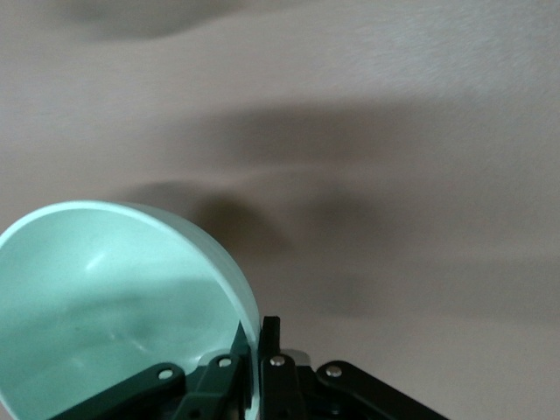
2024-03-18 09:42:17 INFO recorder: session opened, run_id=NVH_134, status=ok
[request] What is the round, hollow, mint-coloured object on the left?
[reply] It appears to be a bowl.
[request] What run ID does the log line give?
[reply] NVH_134
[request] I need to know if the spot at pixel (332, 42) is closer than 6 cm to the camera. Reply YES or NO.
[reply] NO
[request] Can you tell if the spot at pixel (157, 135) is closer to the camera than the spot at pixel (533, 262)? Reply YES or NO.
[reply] NO
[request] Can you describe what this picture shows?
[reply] A black gripper holds the rim of an empty mint-green bowl above a plain, light greyish-beige surface with soft shadows on it.
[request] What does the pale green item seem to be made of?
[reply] It looks like it is made of smooth plastic.
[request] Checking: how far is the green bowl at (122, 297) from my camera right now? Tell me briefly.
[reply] 18.9 cm.
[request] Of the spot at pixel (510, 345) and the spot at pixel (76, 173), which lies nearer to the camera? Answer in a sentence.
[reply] The spot at pixel (510, 345) is the nearer one.
